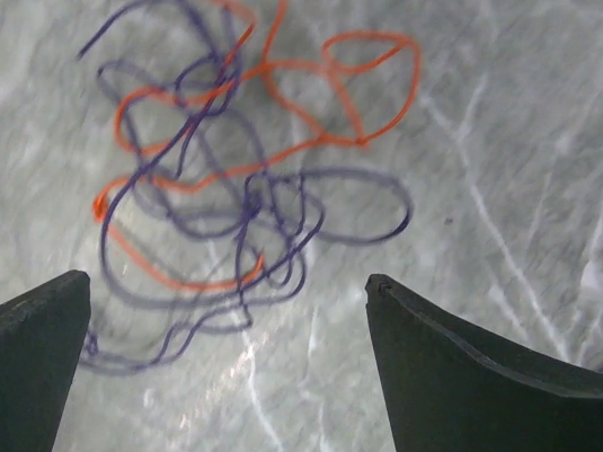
Who's closer to the camera, the spot at (568,41) or the spot at (500,365)? Tell me briefly.
Answer: The spot at (500,365), I think.
Who's closer to the camera, the spot at (156,303) or the spot at (473,375)? Tell me briefly.
Answer: The spot at (473,375), I think.
Who's closer to the camera, the spot at (231,430) or the spot at (21,231)? Tell me briefly.
Answer: The spot at (21,231), I think.
Could you estimate how far the spot at (131,391) is from the camera? Tell me briefly.
Answer: I'd estimate 23.7 centimetres.
In the actual world, the spot at (473,375) is how far from the spot at (231,430)? Tell me briefly.
Answer: I'd say 19.3 centimetres.
